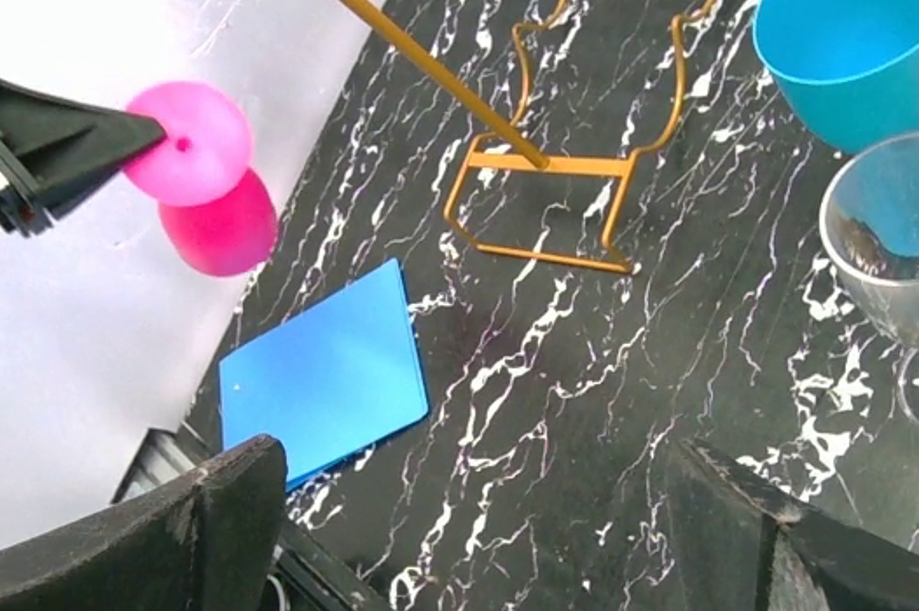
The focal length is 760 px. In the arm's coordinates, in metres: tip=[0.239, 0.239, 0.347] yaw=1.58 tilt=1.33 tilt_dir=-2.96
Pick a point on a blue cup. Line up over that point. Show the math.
Blue cup: at (862, 11)
Spot straight below the gripper: (855, 595)
Error right in the image ≈ 0.078 m
Error up in the image ≈ 0.248 m
Image right, in the arm's axes = (cos(yaw), sin(yaw)) = (cos(1.58), sin(1.58)) = (-0.009, 1.000)
Image up, in the arm's axes = (-sin(yaw), cos(yaw)) = (-1.000, -0.009)
Move = error right × image right + error up × image up = 0.078 × (-0.009, 1.000) + 0.248 × (-1.000, -0.009) = (-0.249, 0.076) m
New position = tip + move = (0.239, 0.239) + (-0.249, 0.076) = (-0.010, 0.315) m
Length of the move = √((-0.249)² + 0.076²) = 0.260 m
Lined up before the move (within 0.02 m)? 0.260 ≥ 0.02, so no
